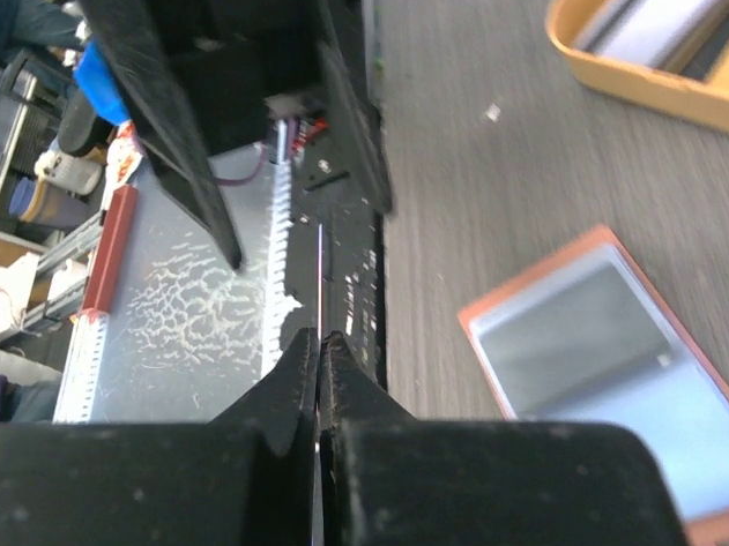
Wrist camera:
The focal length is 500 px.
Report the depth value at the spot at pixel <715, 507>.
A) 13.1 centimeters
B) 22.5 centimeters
B)
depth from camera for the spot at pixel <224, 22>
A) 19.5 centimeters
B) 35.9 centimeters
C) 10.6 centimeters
A)
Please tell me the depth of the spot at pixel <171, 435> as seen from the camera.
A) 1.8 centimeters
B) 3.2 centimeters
B)
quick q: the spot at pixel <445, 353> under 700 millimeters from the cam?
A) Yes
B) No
A)
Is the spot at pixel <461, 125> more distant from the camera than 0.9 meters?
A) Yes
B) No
B)
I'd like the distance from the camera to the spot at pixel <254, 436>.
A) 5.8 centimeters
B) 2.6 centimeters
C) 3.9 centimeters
C)
